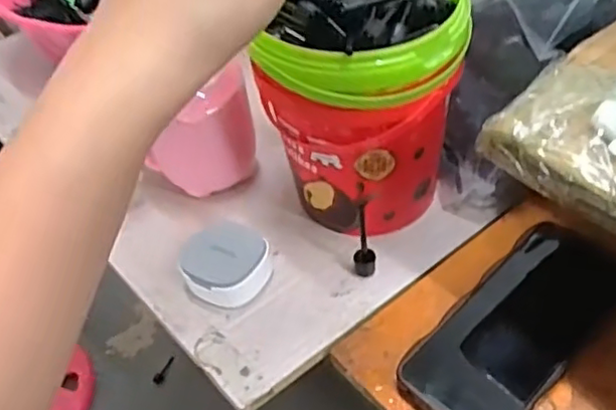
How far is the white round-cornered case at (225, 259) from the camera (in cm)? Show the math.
Edges: (178, 264), (273, 264)
Real size ≈ 6.4 cm
Size in pixels = 273 − 178 = 95 px
Focal length ≈ 640 px
Distance from the camera = focal length × real size ÷ size in pixels = 640 × 6.4 ÷ 95 = 43.1 cm
